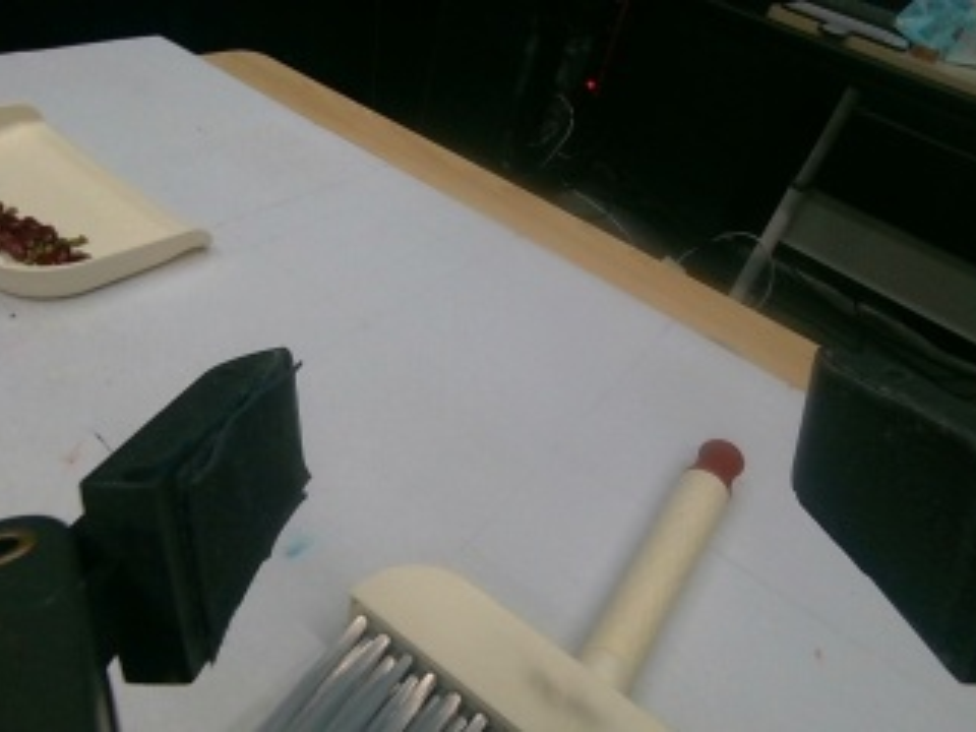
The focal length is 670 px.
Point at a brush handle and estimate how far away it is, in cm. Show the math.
Pixel: (638, 608)
Edge pixels: (641, 549), (686, 574)
Apparent size = √((686 − 641)² + (574 − 549)²) = 51 px
Real size ≈ 1.9 cm
Depth = focal length × real size / apparent size = 670 × 1.9 / 51 = 25.0 cm
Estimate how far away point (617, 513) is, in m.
0.294
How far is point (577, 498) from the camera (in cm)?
29.6
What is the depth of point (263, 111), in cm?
51.5
